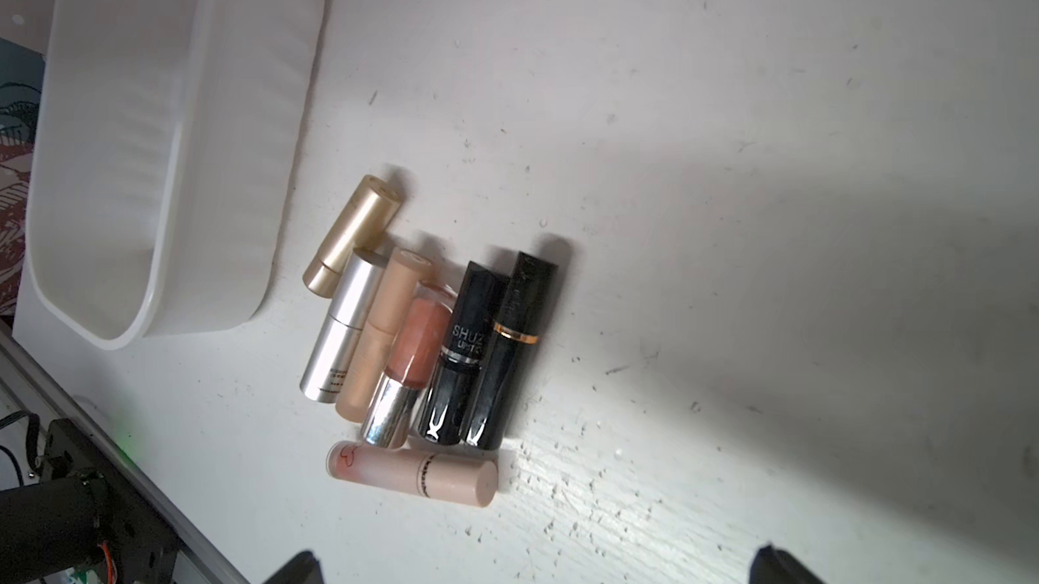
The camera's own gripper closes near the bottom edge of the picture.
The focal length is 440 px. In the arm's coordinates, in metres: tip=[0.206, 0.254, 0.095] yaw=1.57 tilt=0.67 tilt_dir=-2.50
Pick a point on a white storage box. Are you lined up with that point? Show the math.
White storage box: at (109, 269)
Going straight down, the gripper lands at: (635, 473)
Offset right in the picture ≈ -0.339 m
Offset up in the picture ≈ 0.093 m
Picture right, in the arm's axes = (cos(yaw), sin(yaw)) = (cos(1.57), sin(1.57)) = (0.001, 1.000)
Picture up, in the arm's axes = (-sin(yaw), cos(yaw)) = (-1.000, 0.001)
Move = offset right * picture right + offset up * picture up = -0.339 * (0.001, 1.000) + 0.093 * (-1.000, 0.001) = (-0.093, -0.339) m
Target = tip + move = (0.206, 0.254) + (-0.093, -0.339) = (0.113, -0.085) m
Distance to move = sqrt((-0.093)^2 + (-0.339)^2) = 0.352 m
Lined up (within 0.02 m)? 0.352 >= 0.02, so no
